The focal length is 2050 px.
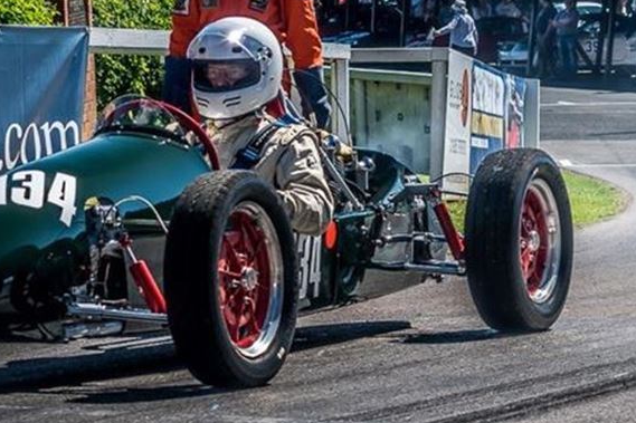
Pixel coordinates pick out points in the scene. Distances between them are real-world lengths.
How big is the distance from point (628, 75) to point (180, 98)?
123ft

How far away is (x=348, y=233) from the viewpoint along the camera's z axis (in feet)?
29.9

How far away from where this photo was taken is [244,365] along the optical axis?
24.0 feet

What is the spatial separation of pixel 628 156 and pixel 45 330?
2050 cm

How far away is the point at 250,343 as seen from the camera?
7.66 m

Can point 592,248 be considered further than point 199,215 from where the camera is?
Yes

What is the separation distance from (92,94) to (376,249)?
5.65m

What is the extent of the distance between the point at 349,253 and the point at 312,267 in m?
0.36

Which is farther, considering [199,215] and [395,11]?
[395,11]

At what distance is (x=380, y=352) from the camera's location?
855 cm

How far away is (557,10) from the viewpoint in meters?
47.3

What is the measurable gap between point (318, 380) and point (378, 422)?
1.20 metres

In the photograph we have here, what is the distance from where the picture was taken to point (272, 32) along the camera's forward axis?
8749mm

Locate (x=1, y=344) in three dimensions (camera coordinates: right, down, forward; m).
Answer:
(-1.37, 0.58, 8.85)

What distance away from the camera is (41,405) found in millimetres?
6864

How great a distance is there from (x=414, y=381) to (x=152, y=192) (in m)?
1.28

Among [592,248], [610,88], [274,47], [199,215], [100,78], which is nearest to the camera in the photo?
[199,215]

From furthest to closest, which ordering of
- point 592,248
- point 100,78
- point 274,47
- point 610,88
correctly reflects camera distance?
point 610,88 → point 100,78 → point 592,248 → point 274,47

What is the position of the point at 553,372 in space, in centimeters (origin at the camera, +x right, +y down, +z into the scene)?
(89, 61, 781)

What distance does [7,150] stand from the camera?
11.7 meters

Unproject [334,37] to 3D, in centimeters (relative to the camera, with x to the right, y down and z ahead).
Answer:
(36, -371, 4355)

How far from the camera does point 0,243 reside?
24.0 feet

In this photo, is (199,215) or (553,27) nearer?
(199,215)
